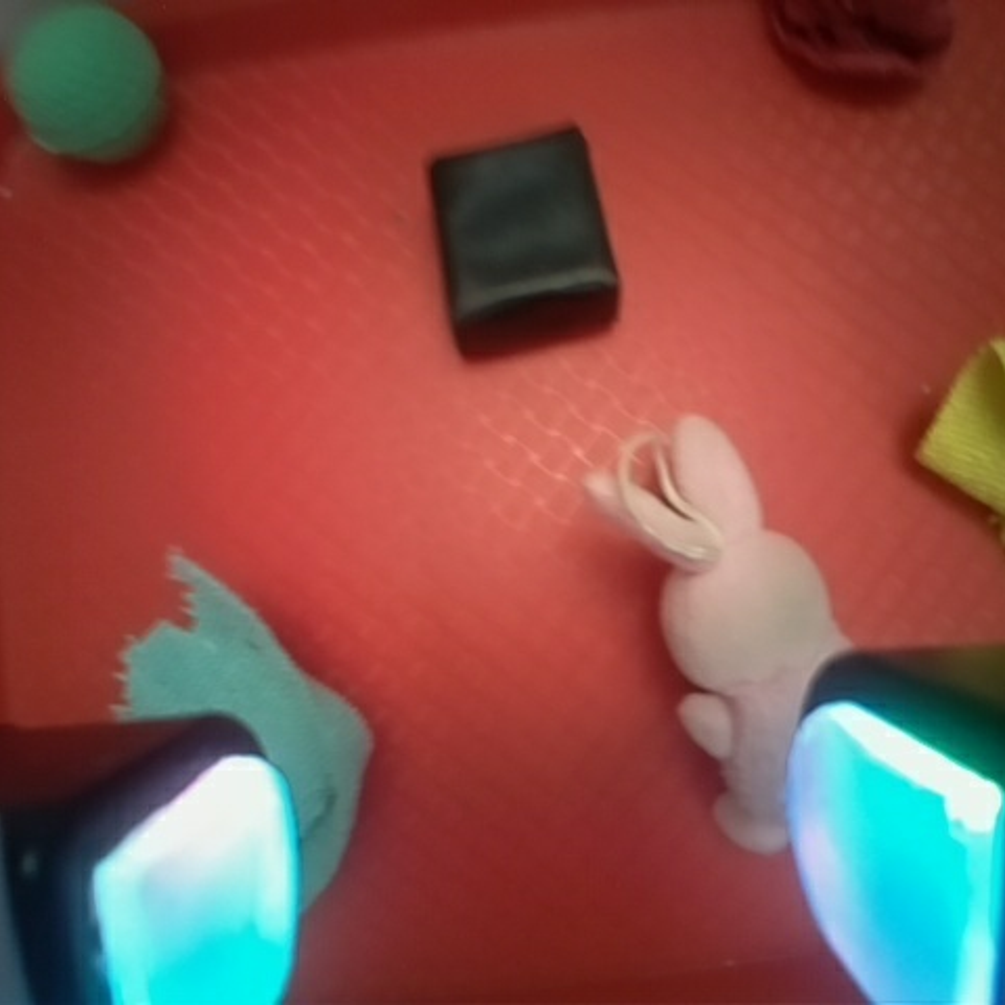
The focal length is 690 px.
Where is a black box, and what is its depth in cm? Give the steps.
Location: (524, 235)
Opposite edges: (499, 144), (541, 330)
Size in the image = sqrt((541 - 499)**2 + (330 - 144)**2) = 191 px
Real size ~ 4.6 cm
Distance from the camera = focal length * real size / size in the image = 690 * 4.6 / 191 = 16.6 cm
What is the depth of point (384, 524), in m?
0.18
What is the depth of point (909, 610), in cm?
17.4
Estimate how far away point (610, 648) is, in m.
0.18
